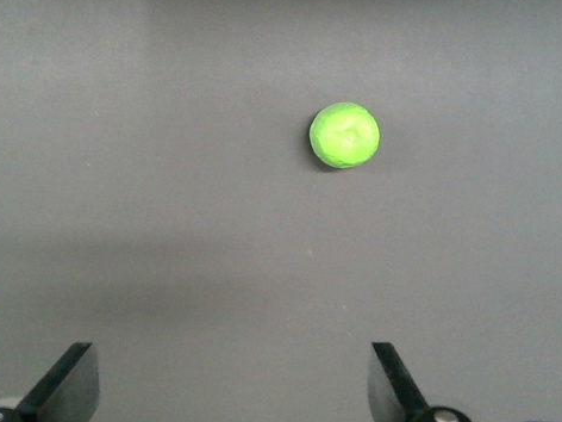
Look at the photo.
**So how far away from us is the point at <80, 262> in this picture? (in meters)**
I'd estimate 0.575 meters.

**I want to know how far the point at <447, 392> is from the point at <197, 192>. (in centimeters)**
Just about 42.7 centimeters.

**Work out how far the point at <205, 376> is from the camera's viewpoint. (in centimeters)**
Approximately 61.5 centimeters.

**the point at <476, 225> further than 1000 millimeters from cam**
No

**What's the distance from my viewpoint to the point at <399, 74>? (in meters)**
Close to 0.547 meters.

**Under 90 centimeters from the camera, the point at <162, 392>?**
Yes

